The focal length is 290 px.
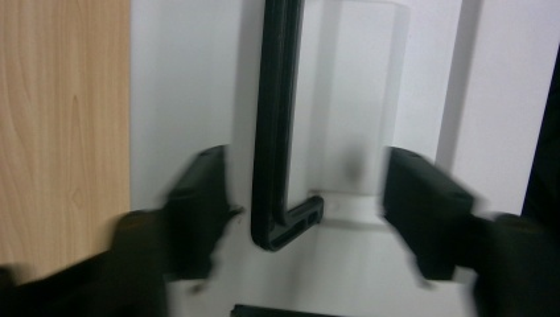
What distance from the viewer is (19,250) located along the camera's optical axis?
0.996 ft

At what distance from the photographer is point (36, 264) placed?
305mm

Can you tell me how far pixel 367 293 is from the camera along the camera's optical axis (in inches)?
5.31

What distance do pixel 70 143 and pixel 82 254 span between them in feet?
0.386

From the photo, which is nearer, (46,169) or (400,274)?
(400,274)

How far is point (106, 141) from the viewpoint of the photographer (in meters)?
0.278

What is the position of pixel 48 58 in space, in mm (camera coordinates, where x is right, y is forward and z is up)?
(-220, 270, 95)

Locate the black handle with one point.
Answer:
(274, 132)

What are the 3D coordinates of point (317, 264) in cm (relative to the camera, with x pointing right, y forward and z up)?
(1.8, 13.5, -5.0)

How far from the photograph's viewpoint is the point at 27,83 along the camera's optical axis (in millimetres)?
275

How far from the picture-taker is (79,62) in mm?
269

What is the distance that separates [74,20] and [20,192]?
0.598 feet

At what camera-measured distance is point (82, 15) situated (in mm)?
262

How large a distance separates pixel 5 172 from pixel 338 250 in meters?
0.346

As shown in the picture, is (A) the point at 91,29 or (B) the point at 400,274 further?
(A) the point at 91,29

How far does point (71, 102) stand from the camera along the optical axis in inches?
10.82

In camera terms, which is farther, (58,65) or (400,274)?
(58,65)

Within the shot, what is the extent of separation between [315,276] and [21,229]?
332 mm
